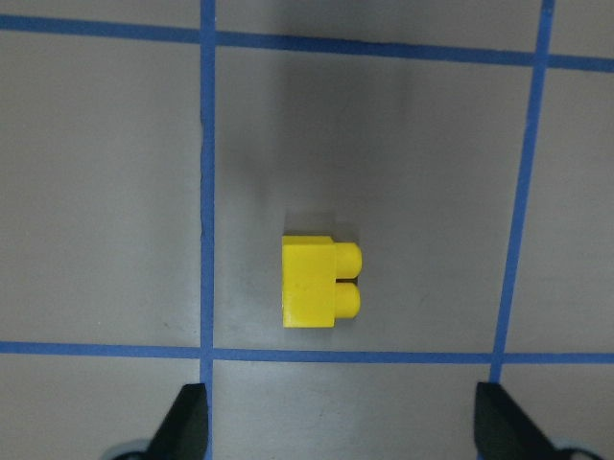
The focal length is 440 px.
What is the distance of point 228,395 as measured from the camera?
12.80 inches

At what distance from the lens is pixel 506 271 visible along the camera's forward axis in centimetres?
31.9

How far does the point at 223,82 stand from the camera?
27.8cm

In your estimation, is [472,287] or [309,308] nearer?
[309,308]

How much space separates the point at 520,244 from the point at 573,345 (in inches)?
3.77

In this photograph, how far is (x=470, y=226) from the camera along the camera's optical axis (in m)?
0.309

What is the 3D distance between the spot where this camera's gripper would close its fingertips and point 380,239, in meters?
0.159

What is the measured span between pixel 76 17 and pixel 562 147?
32.4cm

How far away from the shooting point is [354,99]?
28.5 cm

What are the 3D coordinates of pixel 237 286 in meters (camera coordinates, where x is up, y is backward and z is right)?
(-0.038, -0.309, -0.050)

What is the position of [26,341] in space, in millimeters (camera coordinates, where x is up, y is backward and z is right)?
(-77, -310, -198)

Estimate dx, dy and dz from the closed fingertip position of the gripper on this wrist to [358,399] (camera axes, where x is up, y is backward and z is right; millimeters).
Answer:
(-67, -170, 24)

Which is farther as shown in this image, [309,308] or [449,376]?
[449,376]

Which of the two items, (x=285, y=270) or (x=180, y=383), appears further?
(x=180, y=383)

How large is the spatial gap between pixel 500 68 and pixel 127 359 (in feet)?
1.054

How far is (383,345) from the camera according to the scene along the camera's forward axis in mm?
326

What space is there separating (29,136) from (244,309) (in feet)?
0.580

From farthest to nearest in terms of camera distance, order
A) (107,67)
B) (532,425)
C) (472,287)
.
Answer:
(472,287) → (107,67) → (532,425)

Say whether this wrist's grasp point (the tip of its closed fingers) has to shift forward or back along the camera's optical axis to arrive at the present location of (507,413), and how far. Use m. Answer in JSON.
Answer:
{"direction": "back", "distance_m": 0.036}

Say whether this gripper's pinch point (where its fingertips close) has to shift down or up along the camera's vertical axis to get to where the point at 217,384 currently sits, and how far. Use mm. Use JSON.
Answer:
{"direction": "down", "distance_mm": 54}

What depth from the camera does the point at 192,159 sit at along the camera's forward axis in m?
0.287

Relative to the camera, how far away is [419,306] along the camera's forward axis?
1.047ft

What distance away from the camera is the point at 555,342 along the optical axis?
1.104 feet

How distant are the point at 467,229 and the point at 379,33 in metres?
0.143

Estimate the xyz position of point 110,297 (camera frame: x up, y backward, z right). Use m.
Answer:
(-0.045, -0.302, -0.135)

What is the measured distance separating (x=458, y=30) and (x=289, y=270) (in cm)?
18.7

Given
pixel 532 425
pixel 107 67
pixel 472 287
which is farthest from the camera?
pixel 472 287
